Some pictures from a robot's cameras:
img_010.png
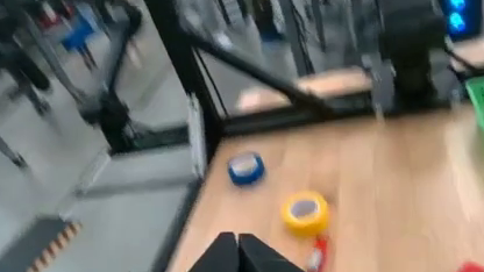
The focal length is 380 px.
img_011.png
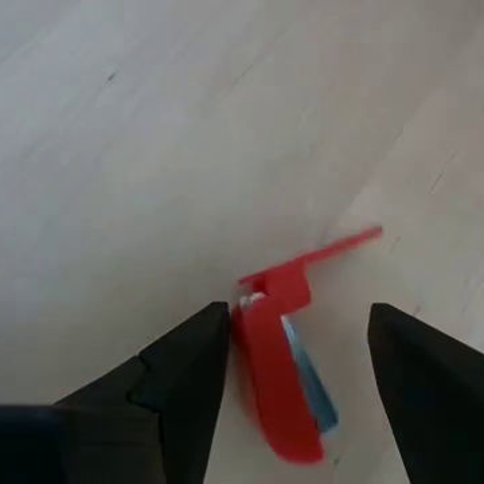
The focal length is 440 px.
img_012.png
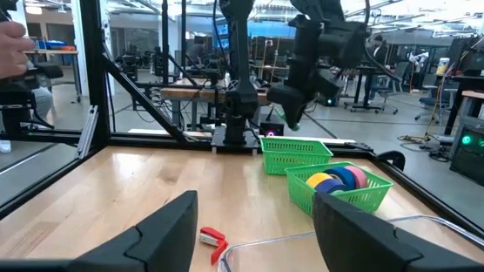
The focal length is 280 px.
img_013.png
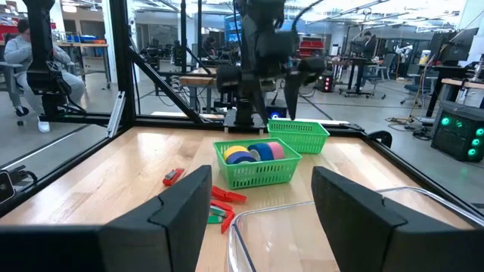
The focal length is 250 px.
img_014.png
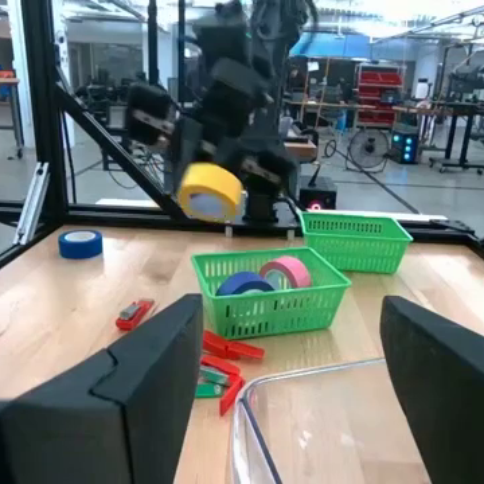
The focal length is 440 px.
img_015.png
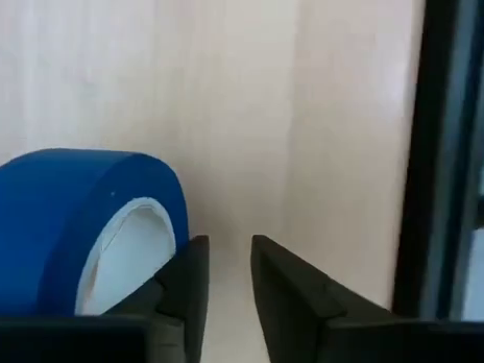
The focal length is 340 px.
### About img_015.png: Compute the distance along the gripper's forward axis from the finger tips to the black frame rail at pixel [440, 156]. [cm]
3

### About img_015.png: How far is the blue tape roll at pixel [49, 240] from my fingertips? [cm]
6

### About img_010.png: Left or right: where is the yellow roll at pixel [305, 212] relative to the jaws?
right

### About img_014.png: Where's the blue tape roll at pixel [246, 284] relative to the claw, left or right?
left

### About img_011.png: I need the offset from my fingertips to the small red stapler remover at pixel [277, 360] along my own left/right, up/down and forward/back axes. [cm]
left by 1, down by 1, back by 1

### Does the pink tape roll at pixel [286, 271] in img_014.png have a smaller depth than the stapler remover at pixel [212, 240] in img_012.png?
No.

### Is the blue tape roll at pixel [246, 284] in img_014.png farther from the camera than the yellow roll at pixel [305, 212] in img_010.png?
No.

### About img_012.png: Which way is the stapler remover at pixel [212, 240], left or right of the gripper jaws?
left

